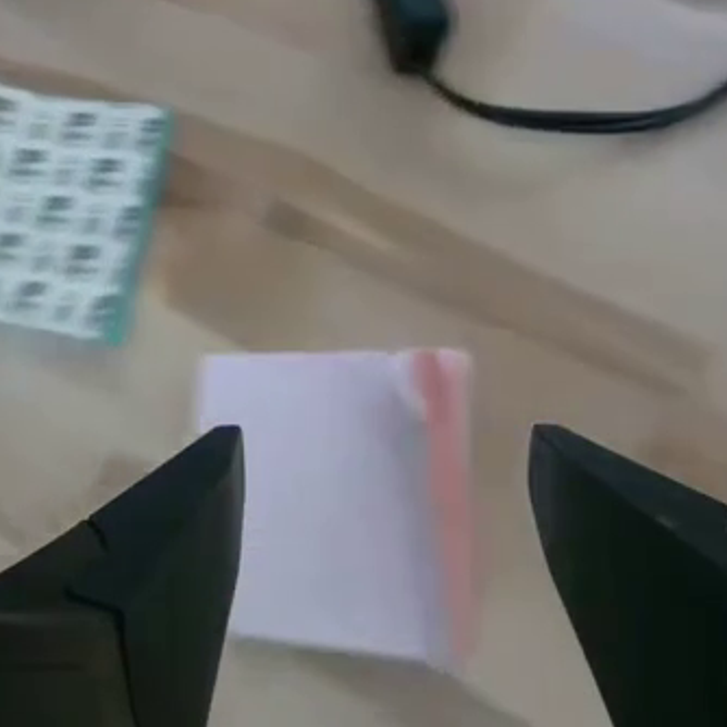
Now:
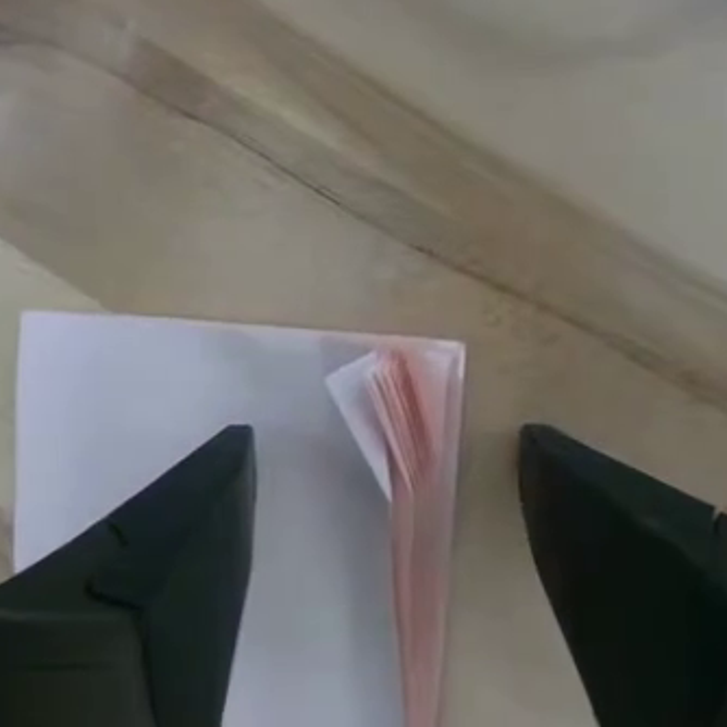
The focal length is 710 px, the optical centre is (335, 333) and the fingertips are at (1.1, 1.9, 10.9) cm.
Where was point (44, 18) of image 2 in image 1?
[216, 194]
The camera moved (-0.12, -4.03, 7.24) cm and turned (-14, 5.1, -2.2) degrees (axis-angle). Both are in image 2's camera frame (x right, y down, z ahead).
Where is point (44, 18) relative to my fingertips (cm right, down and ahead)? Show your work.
In image 1: (216, 194)
Lens distortion: small
Corrected for the turn = (216, 194) rotated by (14, -5.1, 2.2) degrees = (146, -11)
Shift in x = 146 − 44 = 102 px
Pixels from centre = 146 − 335 = -189 px
Depth = (focal length × move right − pixels from centre × move ahead) / shift = (710 × (-0.12) − (-189) × 7.24) / 102 = (-85.2 − (-1368.36)) / 102 = 1283.16 / 102 = 12.6 cm
Right of the camera = (x − centre x) × depth / focal length = (44 − 335) × 12.6 / 710 = -5.2 cm
Down from the camera = (y − centre y) × depth / focal length = (18 − 333) × 12.6 / 710 = -5.6 cm
Offset = (right, down, depth) − fingertips = (-5.2, -5.6, 12.6) − (1.1, 1.9, 10.9) = (-6.3, -7.5, 1.7) cm
Between the fingers? no
